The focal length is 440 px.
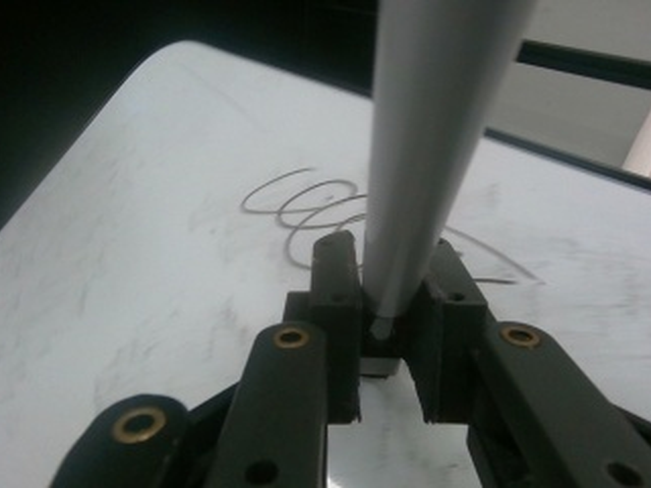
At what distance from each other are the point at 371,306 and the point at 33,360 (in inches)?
6.30

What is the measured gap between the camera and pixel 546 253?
0.11 meters

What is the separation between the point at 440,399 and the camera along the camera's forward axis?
77 millimetres

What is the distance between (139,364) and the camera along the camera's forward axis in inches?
6.10

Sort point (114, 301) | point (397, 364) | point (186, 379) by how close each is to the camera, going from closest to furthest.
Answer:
1. point (397, 364)
2. point (186, 379)
3. point (114, 301)

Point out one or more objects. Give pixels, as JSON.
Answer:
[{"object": "smooth grey tapered marker pen", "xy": [426, 153]}]

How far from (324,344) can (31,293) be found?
18.4 centimetres

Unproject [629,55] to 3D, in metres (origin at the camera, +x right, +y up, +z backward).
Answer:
(0.836, 0.518, -1.179)

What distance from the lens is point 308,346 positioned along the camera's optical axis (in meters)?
0.07

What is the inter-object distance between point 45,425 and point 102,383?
0.090 feet

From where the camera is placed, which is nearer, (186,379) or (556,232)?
(556,232)

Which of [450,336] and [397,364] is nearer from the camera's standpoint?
[450,336]

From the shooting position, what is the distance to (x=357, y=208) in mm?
143

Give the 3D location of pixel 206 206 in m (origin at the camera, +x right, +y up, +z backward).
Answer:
(-0.046, 0.015, -0.174)

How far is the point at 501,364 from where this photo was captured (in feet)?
0.21

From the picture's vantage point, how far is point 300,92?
7.02 inches

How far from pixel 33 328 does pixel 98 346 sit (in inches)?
1.70

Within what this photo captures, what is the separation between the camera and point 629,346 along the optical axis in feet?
0.31
